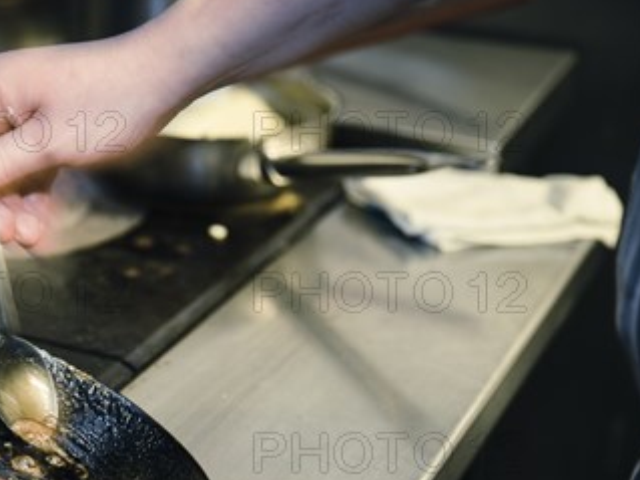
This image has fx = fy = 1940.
From where the picture was taken, the folded white cloth near (x=492, y=207) is about 1.4 m away.
Straight-line distance, the folded white cloth near (x=492, y=207) to the metal pot near (x=259, y=153): 0.2 m.
The range from the camera to the metal pot near (x=259, y=153) is 1.4 m.
The camera sees point (x=247, y=181) at a depth of 1.4 m.
Point (x=239, y=292) lies at roughly 1.3 m from the camera.
Point (x=376, y=396) and point (x=247, y=189) differ in depth, and the closer of them is point (x=376, y=396).
Point (x=247, y=189) and point (x=376, y=396) sit about 0.3 m from each other.
